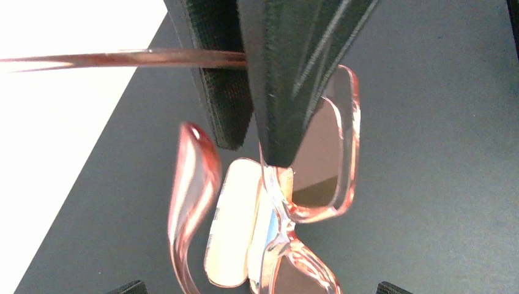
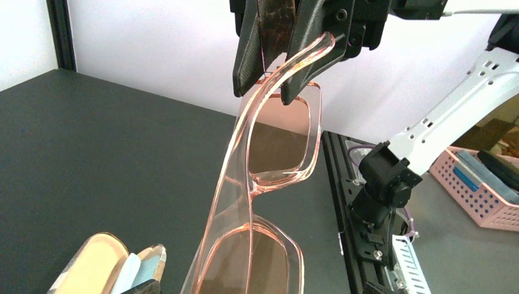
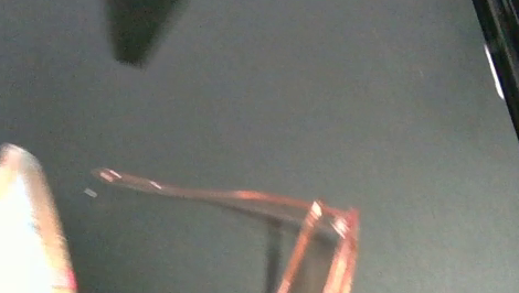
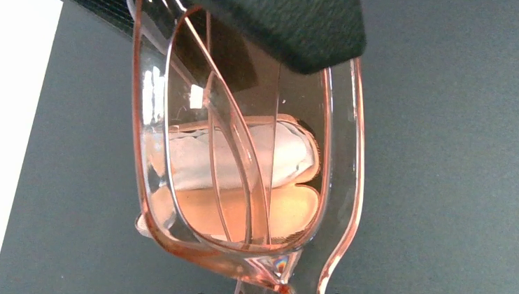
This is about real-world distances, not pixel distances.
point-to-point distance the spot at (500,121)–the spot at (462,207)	0.061 meters
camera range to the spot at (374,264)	0.208 meters
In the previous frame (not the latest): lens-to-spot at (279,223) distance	0.276 meters
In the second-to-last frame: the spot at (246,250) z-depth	0.266 meters
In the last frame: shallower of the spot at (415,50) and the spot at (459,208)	The spot at (459,208)
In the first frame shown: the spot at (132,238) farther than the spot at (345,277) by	0.119 meters
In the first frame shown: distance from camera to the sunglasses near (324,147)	0.100 meters
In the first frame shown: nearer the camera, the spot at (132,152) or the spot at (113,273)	The spot at (113,273)
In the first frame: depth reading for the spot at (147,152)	0.492 meters
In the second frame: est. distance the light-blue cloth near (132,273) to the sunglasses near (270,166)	0.270 meters
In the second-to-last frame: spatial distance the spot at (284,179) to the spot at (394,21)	0.167 meters
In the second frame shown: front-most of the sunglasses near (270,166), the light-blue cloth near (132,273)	The sunglasses
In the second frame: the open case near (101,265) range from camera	0.293 meters
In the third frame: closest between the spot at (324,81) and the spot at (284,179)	The spot at (284,179)
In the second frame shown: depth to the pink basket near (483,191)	0.582 meters
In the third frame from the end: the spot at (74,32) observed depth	0.664 meters
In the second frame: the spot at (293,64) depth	0.108 meters
